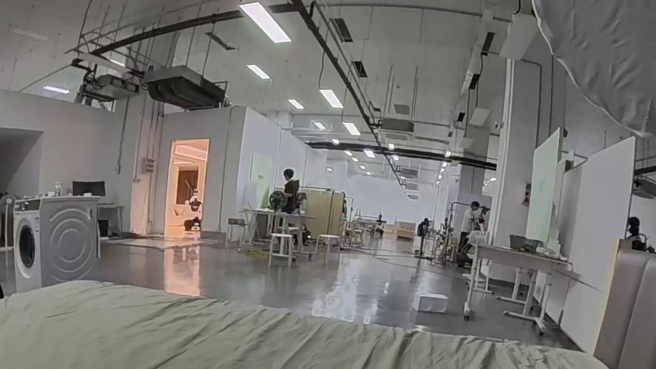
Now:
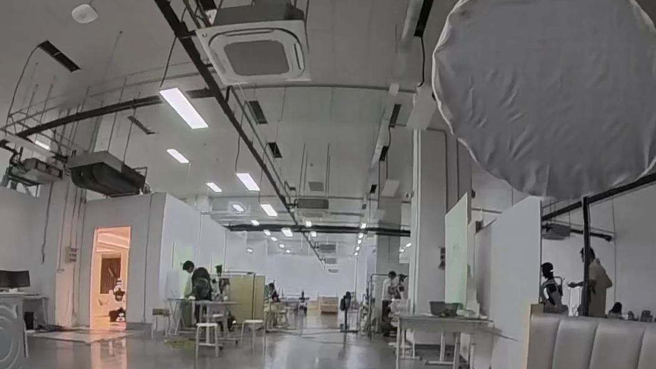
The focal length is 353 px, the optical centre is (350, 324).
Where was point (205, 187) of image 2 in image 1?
[287, 104]
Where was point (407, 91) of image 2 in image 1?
[501, 20]
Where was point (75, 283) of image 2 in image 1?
[151, 193]
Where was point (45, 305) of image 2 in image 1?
[120, 214]
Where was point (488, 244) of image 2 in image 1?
[576, 184]
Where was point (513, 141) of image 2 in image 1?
[615, 69]
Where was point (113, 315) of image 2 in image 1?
[188, 225]
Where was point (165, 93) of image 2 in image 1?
[246, 7]
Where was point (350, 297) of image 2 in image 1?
[428, 224]
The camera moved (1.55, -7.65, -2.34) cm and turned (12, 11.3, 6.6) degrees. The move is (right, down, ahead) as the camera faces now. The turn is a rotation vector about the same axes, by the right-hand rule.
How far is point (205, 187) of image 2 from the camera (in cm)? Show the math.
Match in image 1: (287, 104)
Lens distortion: too large to triangulate
Depth by eye ≈ 755.5 cm
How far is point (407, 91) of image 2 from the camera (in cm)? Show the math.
Match in image 1: (501, 20)
Lens distortion: too large to triangulate
Depth by eye ≈ 545.2 cm
